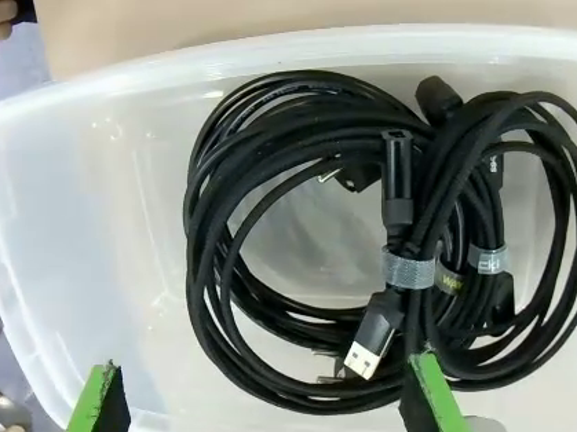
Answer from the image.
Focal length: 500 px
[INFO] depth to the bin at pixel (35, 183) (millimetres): 250
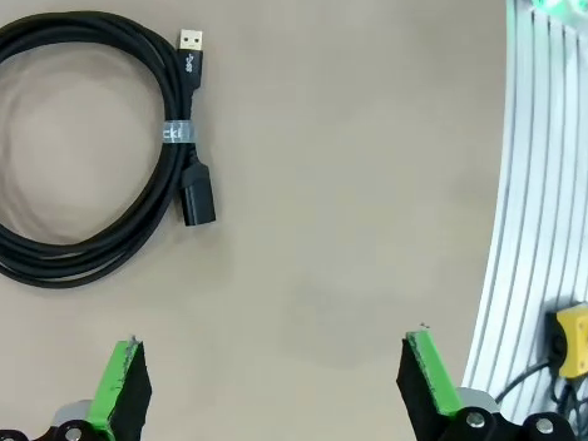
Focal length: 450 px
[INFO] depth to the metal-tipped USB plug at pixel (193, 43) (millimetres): 236
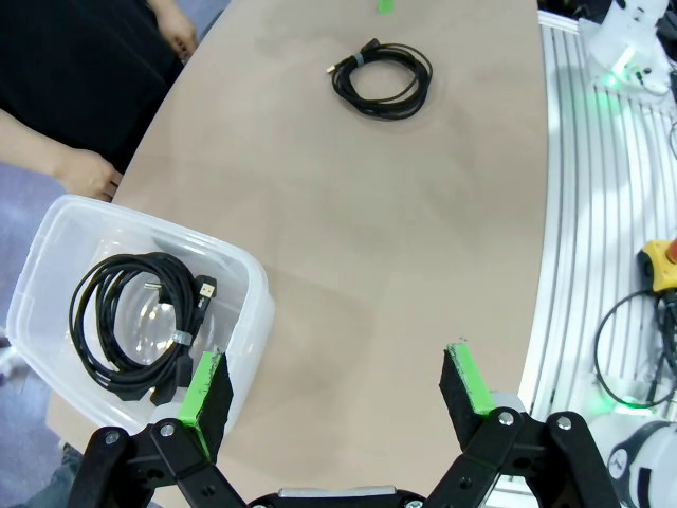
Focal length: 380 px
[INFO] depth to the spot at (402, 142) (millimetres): 472
